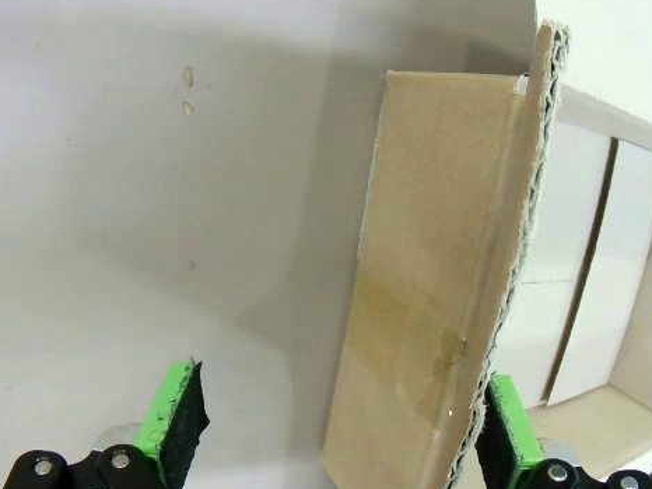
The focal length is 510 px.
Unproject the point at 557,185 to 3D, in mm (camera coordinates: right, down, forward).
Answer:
(172, -45, 349)

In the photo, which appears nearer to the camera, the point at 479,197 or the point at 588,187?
the point at 479,197

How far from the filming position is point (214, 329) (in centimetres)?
26.8

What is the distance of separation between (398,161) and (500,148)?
79 mm

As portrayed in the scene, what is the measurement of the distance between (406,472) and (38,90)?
24.4 centimetres

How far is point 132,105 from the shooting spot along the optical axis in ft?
0.714

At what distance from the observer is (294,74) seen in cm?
24.7

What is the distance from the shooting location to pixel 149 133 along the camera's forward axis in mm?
225

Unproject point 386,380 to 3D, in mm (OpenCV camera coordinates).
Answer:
(31, 68, 246)

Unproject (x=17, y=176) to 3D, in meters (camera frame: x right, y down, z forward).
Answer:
(-0.142, -0.032, 0.203)

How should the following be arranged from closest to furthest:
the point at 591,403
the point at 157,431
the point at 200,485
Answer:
the point at 157,431 → the point at 200,485 → the point at 591,403

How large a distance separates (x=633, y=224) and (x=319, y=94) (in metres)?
0.331

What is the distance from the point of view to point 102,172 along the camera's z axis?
0.724ft

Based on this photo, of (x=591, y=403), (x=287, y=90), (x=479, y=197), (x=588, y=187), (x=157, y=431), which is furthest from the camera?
(x=591, y=403)

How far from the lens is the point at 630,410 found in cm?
42.4

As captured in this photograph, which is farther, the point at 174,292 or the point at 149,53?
the point at 174,292

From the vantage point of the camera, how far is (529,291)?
1.210 feet

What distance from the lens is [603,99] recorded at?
194 millimetres

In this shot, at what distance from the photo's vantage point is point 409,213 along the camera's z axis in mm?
237

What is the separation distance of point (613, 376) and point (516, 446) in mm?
459

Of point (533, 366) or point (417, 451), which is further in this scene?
point (533, 366)

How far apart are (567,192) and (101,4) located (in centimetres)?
33.3

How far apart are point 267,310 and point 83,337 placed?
102 millimetres
